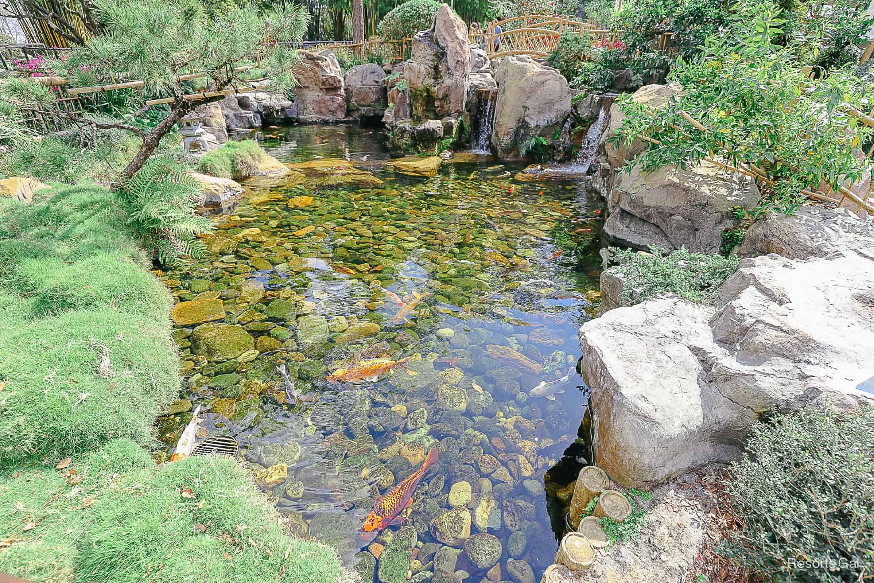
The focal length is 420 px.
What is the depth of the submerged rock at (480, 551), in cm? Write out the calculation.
Opposite edges: (463, 550), (502, 550)
Physical size ≈ 25.5 cm
Size in pixels = 502 − 463 = 39 px
Depth = focal length × physical size / size in pixels = 420 × 25.5 / 39 = 274.6 cm
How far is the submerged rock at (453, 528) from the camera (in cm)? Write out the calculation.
Opposite edges: (429, 526), (471, 526)
Physical size ≈ 28.6 cm
Size in pixels = 471 − 429 = 42 px
Depth = focal length × physical size / size in pixels = 420 × 28.6 / 42 = 286.0 cm
